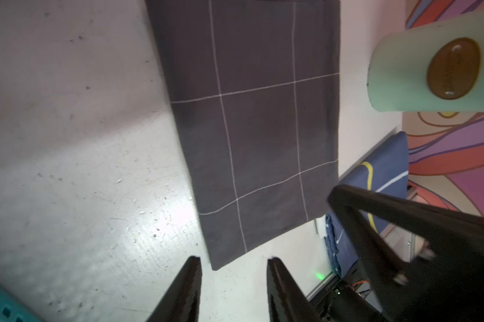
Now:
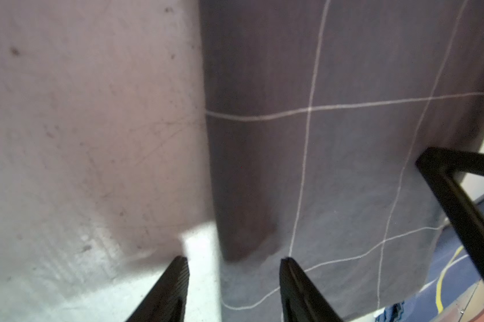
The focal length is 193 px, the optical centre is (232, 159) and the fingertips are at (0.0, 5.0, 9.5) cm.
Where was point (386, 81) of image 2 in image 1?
[261, 74]
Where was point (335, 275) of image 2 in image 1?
[270, 196]
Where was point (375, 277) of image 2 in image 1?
[300, 198]
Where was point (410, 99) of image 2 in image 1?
[280, 83]
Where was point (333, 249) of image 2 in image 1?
[262, 178]
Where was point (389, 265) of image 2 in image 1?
[308, 189]
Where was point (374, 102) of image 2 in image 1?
[257, 88]
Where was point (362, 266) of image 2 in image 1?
[287, 189]
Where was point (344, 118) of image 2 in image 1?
[239, 98]
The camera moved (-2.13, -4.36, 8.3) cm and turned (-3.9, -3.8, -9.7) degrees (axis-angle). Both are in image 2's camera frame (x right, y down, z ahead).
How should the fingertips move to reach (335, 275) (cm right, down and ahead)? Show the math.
Match in image 1: (270, 196)
Lens distortion: small
With the camera's turn undone = (270, 196) rotated by (3.9, 3.8, 9.7) degrees = (277, 190)
Disparity in y = 190 - 275 = -85 px
Pixels from centre = 190 - 159 = 31 px
Depth = (focal length × move down - pixels from centre × move ahead) / disparity = (193 × (-4.36) - 31 × 8.3) / (-85) = (-841.48 - 257.3) / (-85) = -1098.78 / (-85) = 12.9 cm
Right of the camera ≈ 6.8 cm
Down from the camera ≈ 7.2 cm
Offset = (right, down, depth) - fingertips = (6.8, 7.2, 12.9) - (0.0, 5.0, 9.5) = (6.8, 2.2, 3.4) cm
Between the fingers? no
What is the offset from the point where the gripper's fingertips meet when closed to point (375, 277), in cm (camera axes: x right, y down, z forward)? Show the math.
Match in image 1: (300, 198)
Lens distortion: small
With the camera's turn undone = (300, 198) rotated by (3.9, 3.8, 9.7) degrees = (307, 197)
Disparity in y = 197 - 277 = -80 px
Pixels from centre = 197 - 159 = 38 px
Depth = (focal length × move down - pixels from centre × move ahead) / disparity = (193 × (-4.36) - 38 × 8.3) / (-80) = (-841.48 - 315.4) / (-80) = -1156.88 / (-80) = 14.5 cm
Right of the camera ≈ 10.7 cm
Down from the camera ≈ 8.3 cm
Offset = (right, down, depth) - fingertips = (10.7, 8.3, 14.5) - (0.0, 5.0, 9.5) = (10.7, 3.3, 5.0) cm
Between the fingers? no
